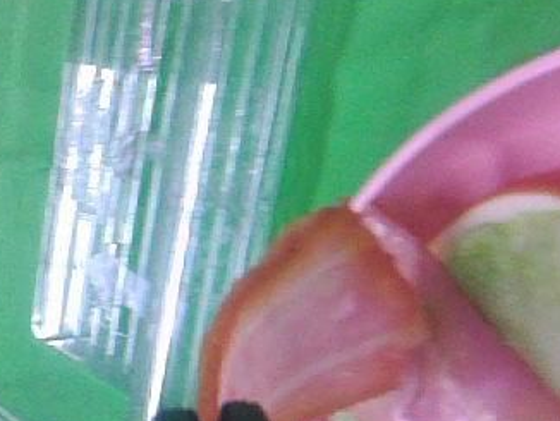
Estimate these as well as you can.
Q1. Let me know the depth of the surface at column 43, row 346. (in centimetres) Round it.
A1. It's 35 cm away.

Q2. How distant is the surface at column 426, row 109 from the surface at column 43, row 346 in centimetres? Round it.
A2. 20 cm or so.

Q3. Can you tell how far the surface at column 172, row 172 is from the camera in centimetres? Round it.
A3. I'd say 29 cm.

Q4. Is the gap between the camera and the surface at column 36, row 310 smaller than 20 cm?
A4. No

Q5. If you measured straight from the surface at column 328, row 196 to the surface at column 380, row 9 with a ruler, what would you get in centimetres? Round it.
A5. Just about 5 cm.

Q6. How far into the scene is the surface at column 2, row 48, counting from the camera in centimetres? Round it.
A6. About 37 cm.

